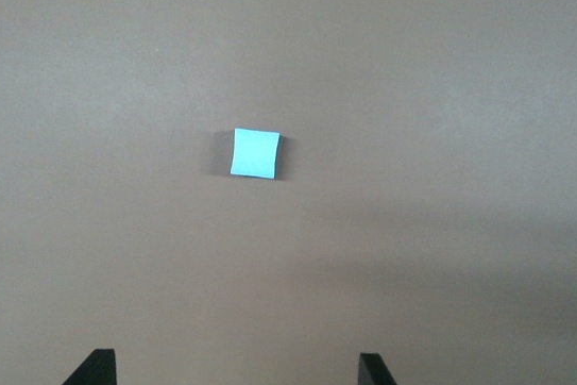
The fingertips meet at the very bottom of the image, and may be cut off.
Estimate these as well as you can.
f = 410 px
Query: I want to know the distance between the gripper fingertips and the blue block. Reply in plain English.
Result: The gap is 41cm.
